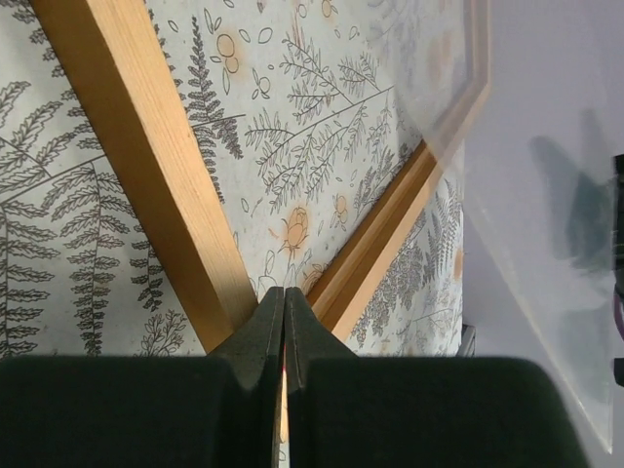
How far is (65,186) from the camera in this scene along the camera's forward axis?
0.335ft

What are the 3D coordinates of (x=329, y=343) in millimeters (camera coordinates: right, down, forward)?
(4, 24, 91)

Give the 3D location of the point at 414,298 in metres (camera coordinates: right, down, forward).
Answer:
(0.088, 0.056, 0.364)

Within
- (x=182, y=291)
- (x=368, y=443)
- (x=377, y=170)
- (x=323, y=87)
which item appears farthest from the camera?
(x=377, y=170)

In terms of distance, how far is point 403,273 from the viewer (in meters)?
0.331

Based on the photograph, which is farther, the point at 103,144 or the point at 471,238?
the point at 471,238

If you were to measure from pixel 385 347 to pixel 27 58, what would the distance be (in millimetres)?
278

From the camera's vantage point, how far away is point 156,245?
0.125 metres

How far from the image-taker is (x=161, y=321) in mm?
131

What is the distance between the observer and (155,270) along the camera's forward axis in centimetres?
12.8

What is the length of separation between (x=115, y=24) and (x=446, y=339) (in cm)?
46.4

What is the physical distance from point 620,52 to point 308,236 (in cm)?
42.7

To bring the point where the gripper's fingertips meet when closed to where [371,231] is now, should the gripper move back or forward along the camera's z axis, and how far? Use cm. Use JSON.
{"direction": "forward", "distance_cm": 10.6}

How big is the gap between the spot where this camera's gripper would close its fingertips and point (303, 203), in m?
0.061

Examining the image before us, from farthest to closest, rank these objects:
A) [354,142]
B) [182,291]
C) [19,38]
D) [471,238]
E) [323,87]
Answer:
[471,238]
[354,142]
[323,87]
[182,291]
[19,38]

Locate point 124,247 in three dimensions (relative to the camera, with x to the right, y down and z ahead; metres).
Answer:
(-0.054, 0.004, 0.118)

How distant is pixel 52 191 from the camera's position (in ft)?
0.327

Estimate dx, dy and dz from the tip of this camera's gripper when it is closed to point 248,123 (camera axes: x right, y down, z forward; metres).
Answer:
(-0.015, -0.063, 0.011)

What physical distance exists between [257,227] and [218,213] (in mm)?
49

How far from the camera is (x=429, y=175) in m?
0.327

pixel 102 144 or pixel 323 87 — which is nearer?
pixel 102 144

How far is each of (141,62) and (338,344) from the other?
80mm

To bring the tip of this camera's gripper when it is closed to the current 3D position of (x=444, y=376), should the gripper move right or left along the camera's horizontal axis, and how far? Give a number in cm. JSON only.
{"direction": "right", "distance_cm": 2.0}

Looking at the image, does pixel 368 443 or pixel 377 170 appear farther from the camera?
pixel 377 170

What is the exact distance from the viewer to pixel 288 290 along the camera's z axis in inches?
5.42

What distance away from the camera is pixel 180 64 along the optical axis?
0.130 metres
